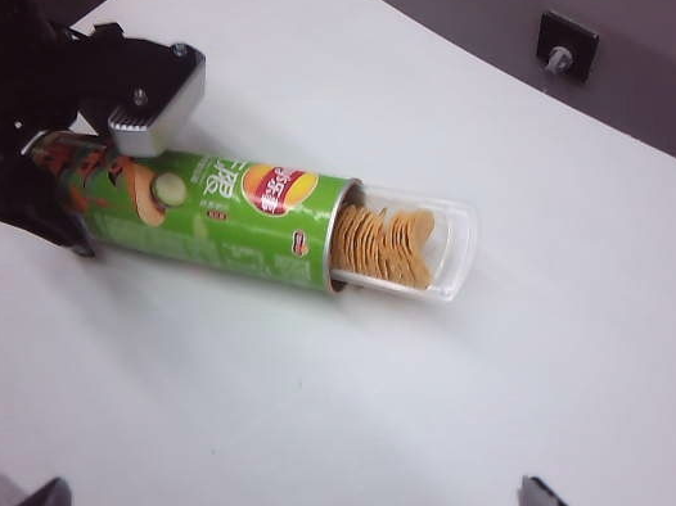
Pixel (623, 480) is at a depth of 0.30 m.
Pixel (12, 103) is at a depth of 0.31 m.
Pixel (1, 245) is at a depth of 0.43 m.
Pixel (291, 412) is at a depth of 0.34 m.
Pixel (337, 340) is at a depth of 0.36 m.
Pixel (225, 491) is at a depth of 0.32 m.
